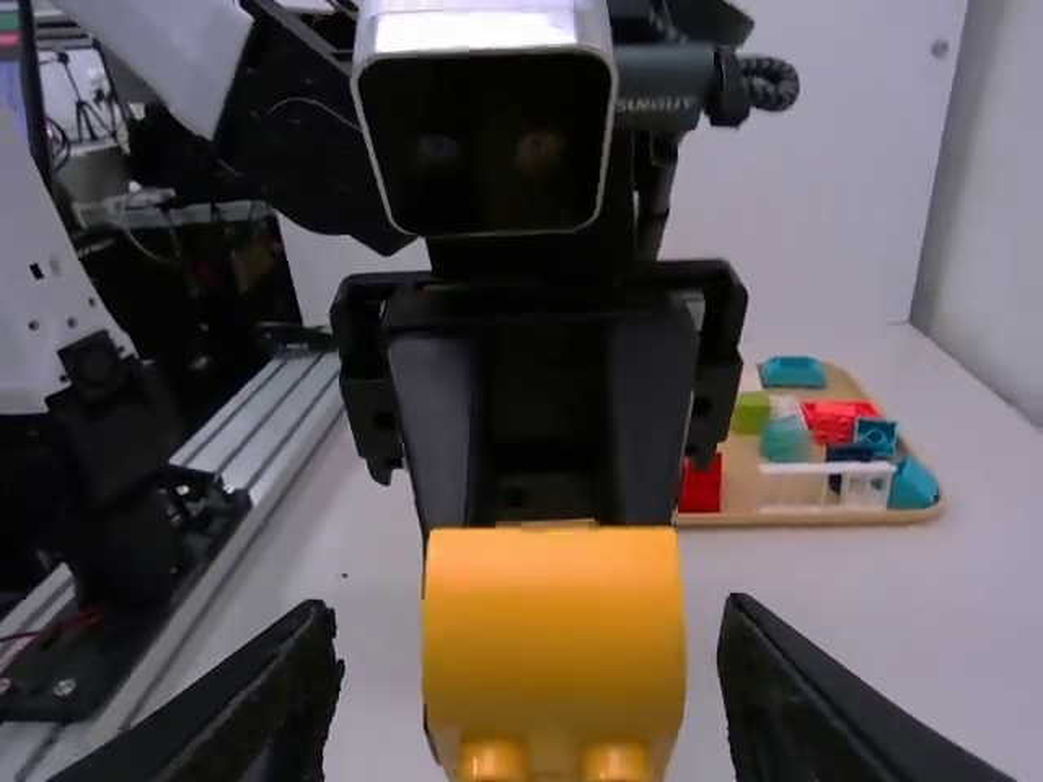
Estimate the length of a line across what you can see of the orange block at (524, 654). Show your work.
True size ~ 3.2 cm
Opposite edges: (421, 654), (685, 654)
Size in the image = 685 - 421 = 264 px
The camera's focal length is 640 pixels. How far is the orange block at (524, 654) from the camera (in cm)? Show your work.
Distance = focal length * true size / size in the image = 640 * 3.2 / 264 = 7.8 cm
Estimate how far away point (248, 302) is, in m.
1.780
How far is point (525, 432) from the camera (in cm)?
15.5
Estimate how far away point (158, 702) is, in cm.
38.6
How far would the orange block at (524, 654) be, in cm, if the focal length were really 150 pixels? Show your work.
Distance = focal length * true size / size in the image = 150 * 3.2 / 264 = 1.8 cm
